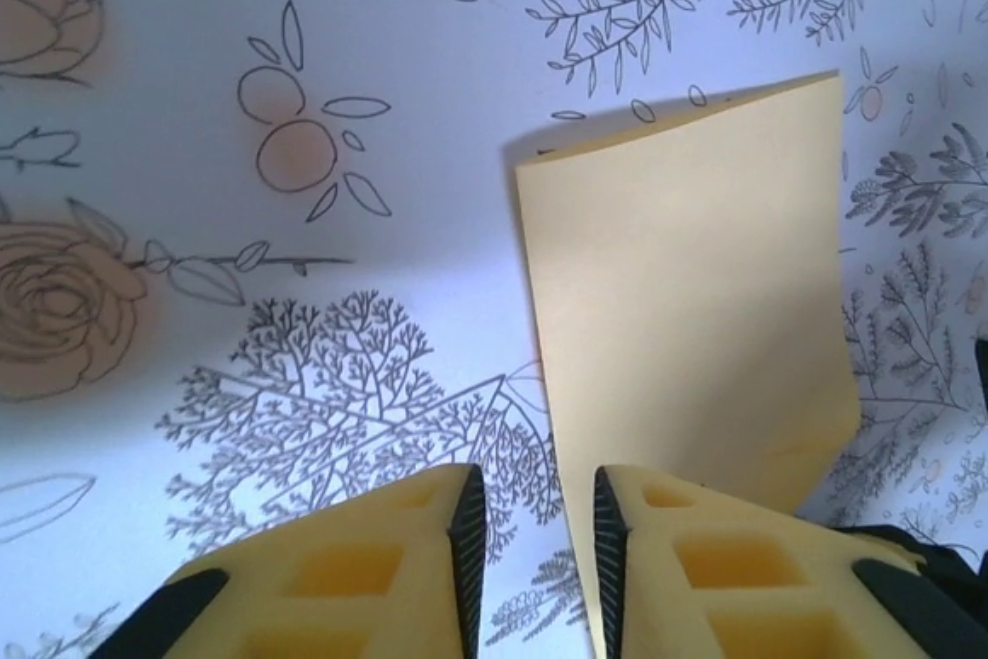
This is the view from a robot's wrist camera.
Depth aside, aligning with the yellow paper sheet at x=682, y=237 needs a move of 3.4 centimeters to the right and 0.8 centimeters up.
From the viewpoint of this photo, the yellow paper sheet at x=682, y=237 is 15.4 centimeters away.
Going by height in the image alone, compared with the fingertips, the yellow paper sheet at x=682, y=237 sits higher.
